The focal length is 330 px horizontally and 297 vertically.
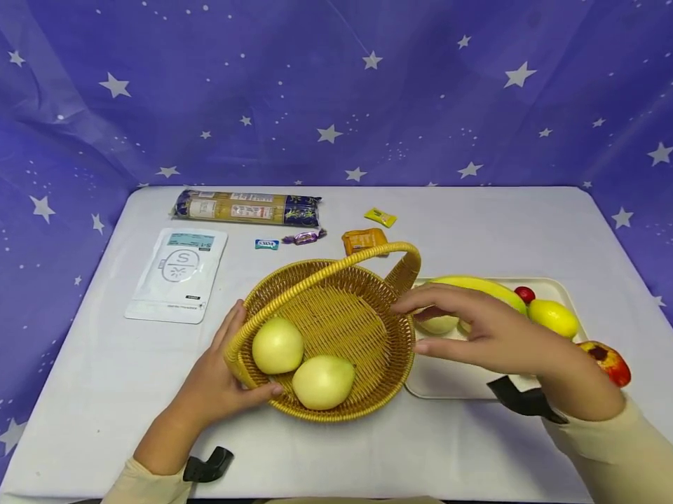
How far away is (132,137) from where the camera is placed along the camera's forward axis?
1.880 feet

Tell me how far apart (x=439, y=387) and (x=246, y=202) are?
50.1cm

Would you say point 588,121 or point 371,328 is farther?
point 588,121

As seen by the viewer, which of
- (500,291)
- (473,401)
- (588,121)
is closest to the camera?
(473,401)

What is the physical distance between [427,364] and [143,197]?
668 millimetres

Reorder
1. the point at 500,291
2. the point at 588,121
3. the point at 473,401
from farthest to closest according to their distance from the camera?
the point at 588,121
the point at 500,291
the point at 473,401

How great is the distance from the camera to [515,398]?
1.213 ft

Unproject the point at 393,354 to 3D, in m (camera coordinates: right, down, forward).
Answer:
(0.088, 0.180, 0.522)

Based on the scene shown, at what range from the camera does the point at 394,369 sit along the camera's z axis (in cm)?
50.8

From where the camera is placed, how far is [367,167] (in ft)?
2.278

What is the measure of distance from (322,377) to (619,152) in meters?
0.735

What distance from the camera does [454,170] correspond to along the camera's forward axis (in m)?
0.710

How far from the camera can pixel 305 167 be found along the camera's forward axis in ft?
2.223

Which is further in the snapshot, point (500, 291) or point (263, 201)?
point (263, 201)

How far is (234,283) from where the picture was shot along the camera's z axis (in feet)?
1.886

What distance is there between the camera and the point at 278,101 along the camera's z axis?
21.61 inches

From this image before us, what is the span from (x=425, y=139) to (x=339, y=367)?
19.21 inches

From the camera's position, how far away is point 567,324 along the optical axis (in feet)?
1.678

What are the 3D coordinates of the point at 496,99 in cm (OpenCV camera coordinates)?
(27.1, -28.9, 57.5)

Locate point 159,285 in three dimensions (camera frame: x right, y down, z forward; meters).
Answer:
(-0.310, 0.065, 0.560)

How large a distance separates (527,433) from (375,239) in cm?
39.9

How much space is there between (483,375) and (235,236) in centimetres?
50.4
